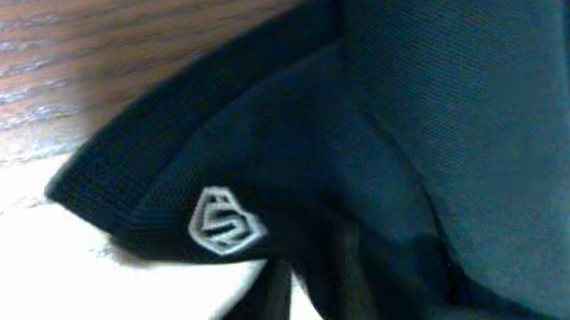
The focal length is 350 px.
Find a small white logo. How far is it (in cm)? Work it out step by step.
Position in the image: (225, 222)
Endpoints: (198, 202), (246, 248)
Span in pixels = √((246 - 198)² + (248 - 202)²) = 66 px
Actual span ≈ 1.9 cm
Distance = focal length × actual span / span in pixels = 350 × 1.9 / 66 = 10.1 cm
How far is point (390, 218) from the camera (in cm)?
10.8
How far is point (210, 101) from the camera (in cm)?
9.2
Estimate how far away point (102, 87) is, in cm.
8.6
